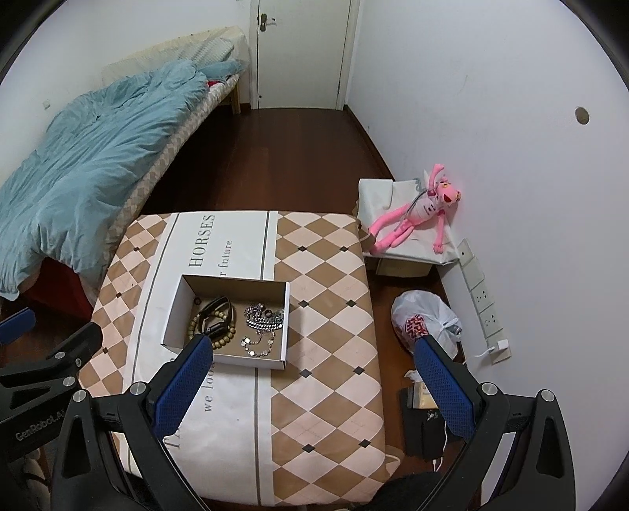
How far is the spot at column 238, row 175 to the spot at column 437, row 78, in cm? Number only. 120.0
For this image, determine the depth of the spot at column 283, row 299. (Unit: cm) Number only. 40.0
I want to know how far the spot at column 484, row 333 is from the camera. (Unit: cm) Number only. 62.9
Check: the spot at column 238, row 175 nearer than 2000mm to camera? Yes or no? yes
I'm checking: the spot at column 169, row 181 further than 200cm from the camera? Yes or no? no
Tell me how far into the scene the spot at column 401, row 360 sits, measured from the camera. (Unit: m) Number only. 0.794
